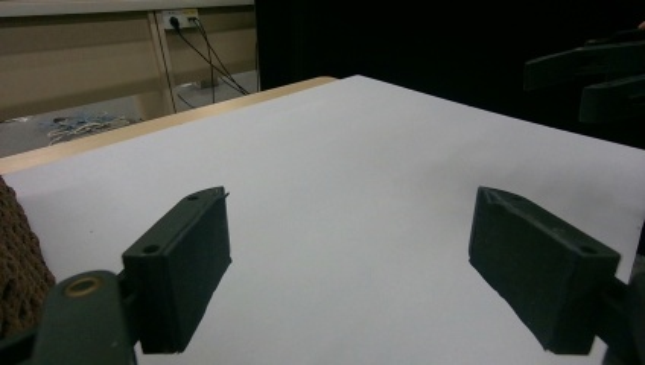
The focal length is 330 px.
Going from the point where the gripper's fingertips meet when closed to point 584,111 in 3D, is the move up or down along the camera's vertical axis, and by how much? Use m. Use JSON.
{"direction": "up", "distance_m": 0.054}

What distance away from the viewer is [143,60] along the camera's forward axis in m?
1.50

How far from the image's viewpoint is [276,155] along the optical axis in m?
0.40

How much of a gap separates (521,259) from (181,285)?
0.08m

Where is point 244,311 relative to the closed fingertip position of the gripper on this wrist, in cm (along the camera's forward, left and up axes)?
(10.9, 6.3, -7.9)

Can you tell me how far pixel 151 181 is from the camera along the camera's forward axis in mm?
344

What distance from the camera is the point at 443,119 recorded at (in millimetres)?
521

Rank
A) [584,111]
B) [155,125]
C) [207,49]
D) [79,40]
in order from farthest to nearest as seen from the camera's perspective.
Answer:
[207,49] → [79,40] → [155,125] → [584,111]

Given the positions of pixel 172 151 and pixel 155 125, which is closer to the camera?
pixel 172 151

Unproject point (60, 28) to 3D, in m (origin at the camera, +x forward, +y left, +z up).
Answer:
(1.244, 0.997, 0.588)

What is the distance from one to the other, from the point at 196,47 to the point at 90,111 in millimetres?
933

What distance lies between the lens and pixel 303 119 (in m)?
0.50

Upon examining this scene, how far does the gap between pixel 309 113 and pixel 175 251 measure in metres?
0.47

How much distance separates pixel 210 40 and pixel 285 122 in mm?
1408

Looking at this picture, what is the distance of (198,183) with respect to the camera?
347 mm

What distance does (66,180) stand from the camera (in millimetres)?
340

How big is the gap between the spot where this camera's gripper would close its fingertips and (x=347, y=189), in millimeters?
238

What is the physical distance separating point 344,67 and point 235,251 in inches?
46.50

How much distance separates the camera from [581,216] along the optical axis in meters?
0.32

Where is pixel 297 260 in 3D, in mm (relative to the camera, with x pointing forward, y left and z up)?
(263, 20, -62)

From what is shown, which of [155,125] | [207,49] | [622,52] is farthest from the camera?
[207,49]

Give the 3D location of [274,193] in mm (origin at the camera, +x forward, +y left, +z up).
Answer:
(338, 49, -11)

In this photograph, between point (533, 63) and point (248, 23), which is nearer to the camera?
point (533, 63)

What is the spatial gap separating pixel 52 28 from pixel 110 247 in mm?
1426

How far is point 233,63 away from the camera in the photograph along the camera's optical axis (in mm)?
1789

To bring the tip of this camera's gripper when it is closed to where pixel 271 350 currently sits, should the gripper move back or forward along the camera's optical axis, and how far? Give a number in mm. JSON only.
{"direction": "forward", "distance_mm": 87}
